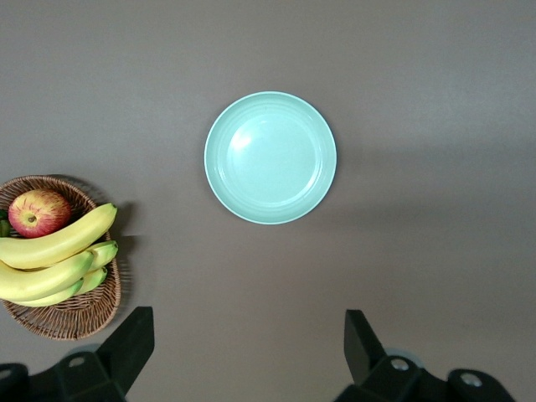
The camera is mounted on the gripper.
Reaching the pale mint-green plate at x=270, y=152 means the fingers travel 1.0 cm to the right, 11.2 cm up and 35.2 cm forward.
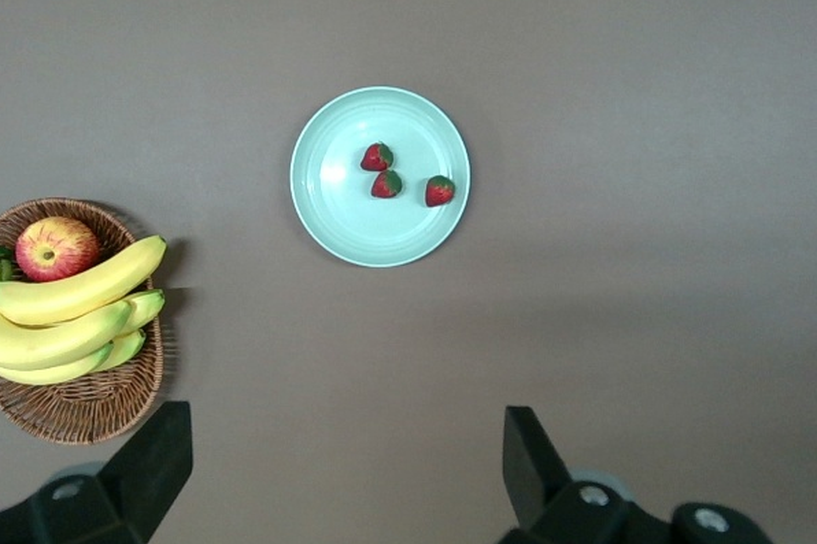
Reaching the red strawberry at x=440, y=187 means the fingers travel 7.3 cm to the right, 7.7 cm up and 42.3 cm forward.
